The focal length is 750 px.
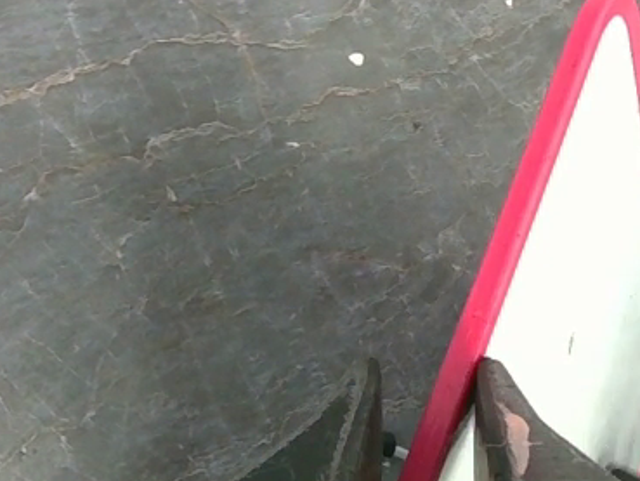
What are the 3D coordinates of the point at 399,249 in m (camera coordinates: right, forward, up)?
(0.039, 0.361, -0.004)

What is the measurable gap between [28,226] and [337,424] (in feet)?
0.79

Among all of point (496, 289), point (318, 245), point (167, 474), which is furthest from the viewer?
point (318, 245)

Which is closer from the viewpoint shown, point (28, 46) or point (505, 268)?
point (505, 268)

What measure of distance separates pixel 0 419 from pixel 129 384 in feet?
0.15

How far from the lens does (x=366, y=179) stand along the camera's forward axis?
14.24 inches

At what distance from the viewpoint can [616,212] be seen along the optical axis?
0.20 metres

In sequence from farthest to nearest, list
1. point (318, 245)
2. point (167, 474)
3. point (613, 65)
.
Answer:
1. point (318, 245)
2. point (167, 474)
3. point (613, 65)

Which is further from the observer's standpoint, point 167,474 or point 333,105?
point 333,105

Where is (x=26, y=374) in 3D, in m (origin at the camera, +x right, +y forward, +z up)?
(-0.112, 0.308, -0.052)

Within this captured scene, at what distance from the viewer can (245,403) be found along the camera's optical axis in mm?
330

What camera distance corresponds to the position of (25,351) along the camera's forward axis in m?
0.31

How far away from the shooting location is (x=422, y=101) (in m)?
0.38

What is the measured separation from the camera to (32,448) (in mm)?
305

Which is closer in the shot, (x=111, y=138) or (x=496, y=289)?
(x=496, y=289)

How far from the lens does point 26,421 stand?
0.31 m

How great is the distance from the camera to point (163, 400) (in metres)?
0.32

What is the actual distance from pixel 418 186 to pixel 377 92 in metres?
0.05

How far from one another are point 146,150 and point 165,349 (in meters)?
0.08

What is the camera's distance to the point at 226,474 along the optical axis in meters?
0.32

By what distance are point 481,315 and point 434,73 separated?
259 mm

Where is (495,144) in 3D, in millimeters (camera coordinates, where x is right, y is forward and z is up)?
(92, 385, 50)

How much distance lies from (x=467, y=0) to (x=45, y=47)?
0.20 meters
